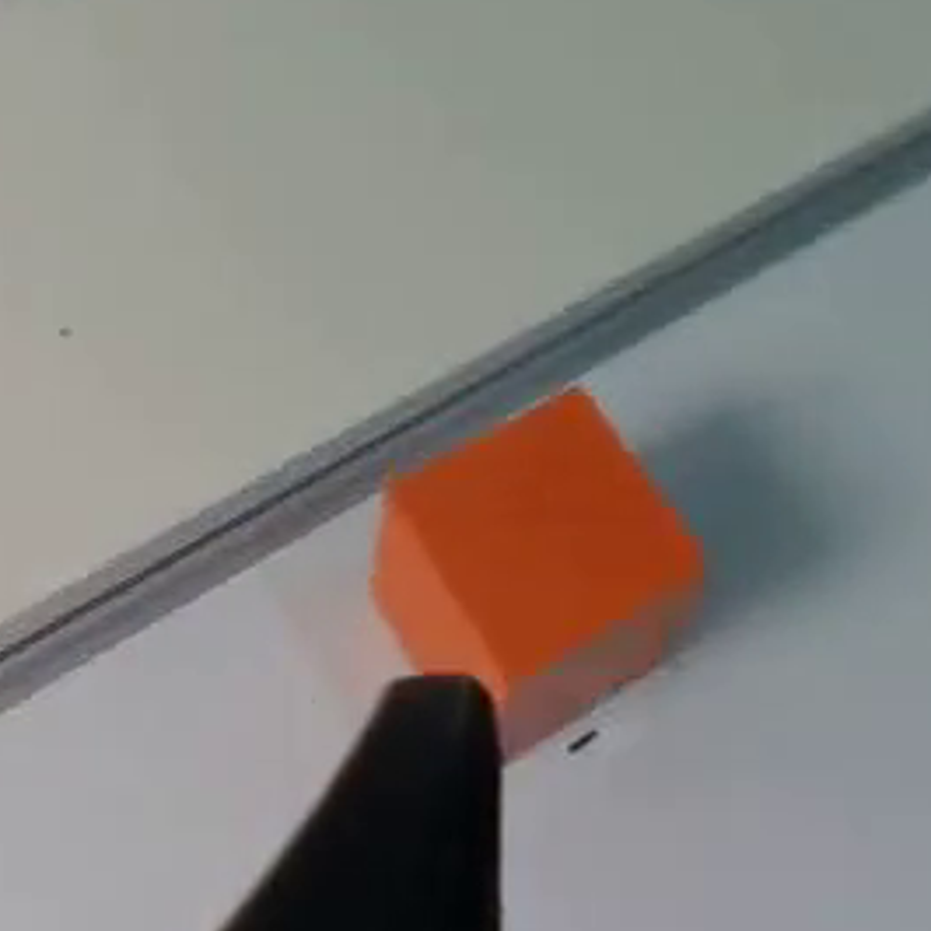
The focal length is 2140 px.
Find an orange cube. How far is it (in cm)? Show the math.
Location: (533, 558)
Edges: (453, 448), (612, 687)
Span in the image = √((612 − 453)² + (687 − 448)²) = 287 px
Physical span ≈ 6.3 cm
Depth = focal length × physical span ÷ span in the image = 2140 × 6.3 ÷ 287 = 47.0 cm
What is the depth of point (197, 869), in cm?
43.8
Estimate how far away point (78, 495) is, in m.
0.485
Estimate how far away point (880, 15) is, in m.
0.609
